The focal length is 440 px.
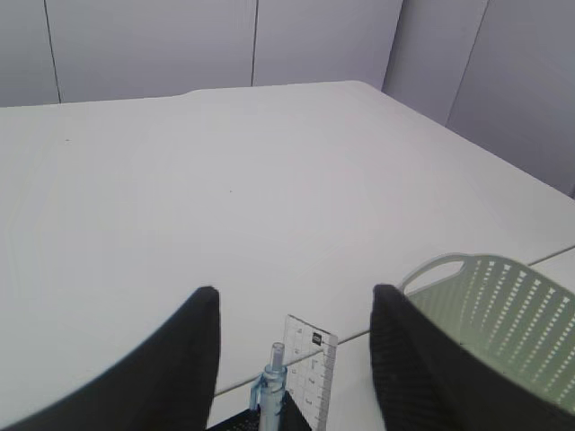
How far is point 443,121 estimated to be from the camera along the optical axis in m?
0.95

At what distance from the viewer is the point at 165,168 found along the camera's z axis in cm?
58.2

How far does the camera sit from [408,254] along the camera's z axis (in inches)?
19.63

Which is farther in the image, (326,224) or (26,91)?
(26,91)

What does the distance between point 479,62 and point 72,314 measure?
0.81 m

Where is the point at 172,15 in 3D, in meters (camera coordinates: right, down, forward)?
(-0.198, -0.314, 0.754)

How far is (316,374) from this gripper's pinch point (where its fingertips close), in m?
0.09

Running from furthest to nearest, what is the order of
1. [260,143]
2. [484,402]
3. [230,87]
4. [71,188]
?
[230,87] → [260,143] → [71,188] → [484,402]

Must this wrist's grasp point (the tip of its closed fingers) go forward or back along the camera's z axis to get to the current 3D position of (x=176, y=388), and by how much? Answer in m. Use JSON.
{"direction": "back", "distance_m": 0.040}

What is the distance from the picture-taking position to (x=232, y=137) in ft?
2.24

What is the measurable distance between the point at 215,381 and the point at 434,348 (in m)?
0.06

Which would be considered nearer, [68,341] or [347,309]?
[68,341]

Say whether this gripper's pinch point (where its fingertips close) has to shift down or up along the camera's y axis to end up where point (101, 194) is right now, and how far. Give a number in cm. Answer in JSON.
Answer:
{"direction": "up", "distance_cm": 3.9}

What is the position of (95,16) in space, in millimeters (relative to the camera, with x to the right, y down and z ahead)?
(-305, -290, 701)

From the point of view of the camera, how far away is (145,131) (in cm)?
66.0

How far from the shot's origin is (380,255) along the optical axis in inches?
19.29

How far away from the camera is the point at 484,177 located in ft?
2.25

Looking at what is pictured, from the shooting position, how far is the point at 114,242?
448 millimetres

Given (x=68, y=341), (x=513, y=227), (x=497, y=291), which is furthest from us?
(x=513, y=227)

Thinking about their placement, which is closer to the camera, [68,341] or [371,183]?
[68,341]

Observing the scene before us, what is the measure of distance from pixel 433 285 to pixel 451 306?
40 millimetres

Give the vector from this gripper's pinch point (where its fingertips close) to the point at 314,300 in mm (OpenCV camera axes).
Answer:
(21, 63, 297)

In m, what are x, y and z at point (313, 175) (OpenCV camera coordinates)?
(0.033, -0.035, 0.620)

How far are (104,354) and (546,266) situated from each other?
0.47m

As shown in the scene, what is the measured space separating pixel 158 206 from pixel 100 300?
0.15 m

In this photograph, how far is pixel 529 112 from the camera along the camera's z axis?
2.553 ft

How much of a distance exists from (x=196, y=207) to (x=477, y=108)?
0.62m
